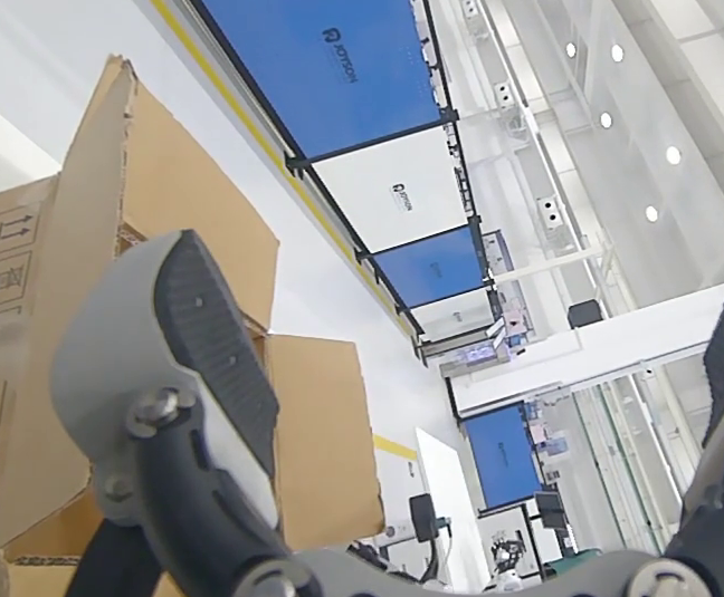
### How much distance separates the camera from the point at x=562, y=230 in m? Number only.
7.17

### How far is the point at x=455, y=320 from where the picture was taken in m? Number only.
6.12

### Give me the depth of the point at x=678, y=317. Answer in m. Number only.
5.44

